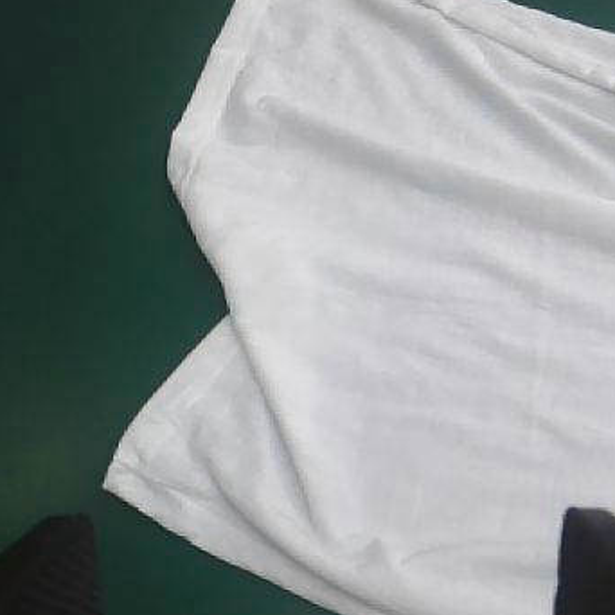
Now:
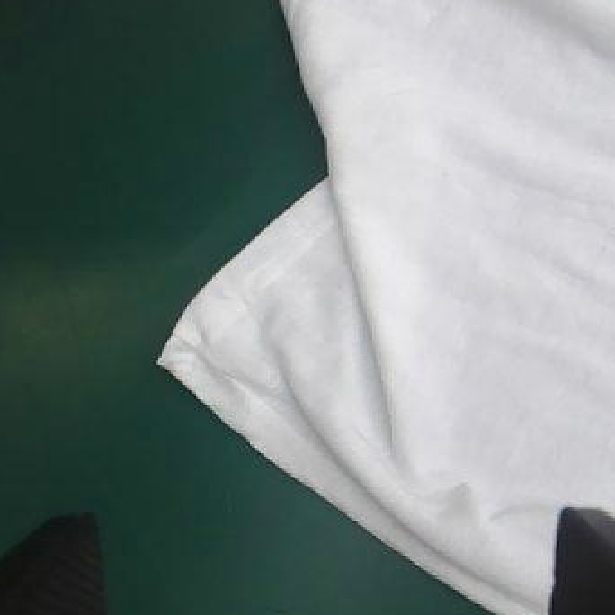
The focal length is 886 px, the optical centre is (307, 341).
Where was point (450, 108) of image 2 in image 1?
[318, 246]
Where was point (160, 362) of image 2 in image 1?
[105, 486]
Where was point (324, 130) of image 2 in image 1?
[220, 277]
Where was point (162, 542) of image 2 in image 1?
out of view
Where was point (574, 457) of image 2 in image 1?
[463, 502]
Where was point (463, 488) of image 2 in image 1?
[376, 542]
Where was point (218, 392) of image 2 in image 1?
[158, 504]
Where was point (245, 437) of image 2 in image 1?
[186, 538]
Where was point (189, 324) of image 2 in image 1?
[127, 449]
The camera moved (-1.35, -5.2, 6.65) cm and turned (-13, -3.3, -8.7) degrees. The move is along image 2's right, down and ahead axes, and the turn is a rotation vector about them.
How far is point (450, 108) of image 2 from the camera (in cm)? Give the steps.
Match in image 1: (318, 246)
Lens distortion: small
With the camera's turn undone = (318, 246) rotated by (13, 3.3, 8.7) degrees = (402, 41)
Shift in y = 41 - 108 = -67 px
Pixels from centre = 41 - 341 = -300 px
Depth = (focal length * move down - pixels from centre * move ahead) / shift = (886 * (-5.2) - (-300) * 6.65) / (-67) = (-4607.2 - (-1995)) / (-67) = -2612.2 / (-67) = 39.0 cm
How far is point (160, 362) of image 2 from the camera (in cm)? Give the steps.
Match in image 1: (105, 486)
Lens distortion: small
With the camera's turn undone = (105, 486) rotated by (13, 3.3, 8.7) degrees = (155, 256)
Shift in y = 256 - 362 = -106 px
Pixels from centre = 256 - 341 = -85 px
Depth = (focal length * move down - pixels from centre * move ahead) / shift = (886 * (-5.2) - (-85) * 6.65) / (-106) = (-4607.2 - (-565.25)) / (-106) = -4041.95 / (-106) = 38.1 cm
